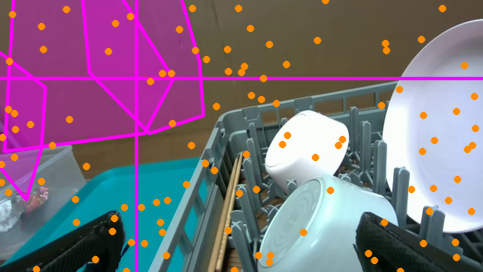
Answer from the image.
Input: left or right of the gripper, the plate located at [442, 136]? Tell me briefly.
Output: Hmm, right.
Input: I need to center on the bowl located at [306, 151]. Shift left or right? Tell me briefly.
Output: Right, no doubt.
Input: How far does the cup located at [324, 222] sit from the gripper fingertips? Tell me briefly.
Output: The cup located at [324, 222] is 9.8 centimeters away.
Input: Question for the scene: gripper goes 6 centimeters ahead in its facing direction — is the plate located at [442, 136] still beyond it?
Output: yes
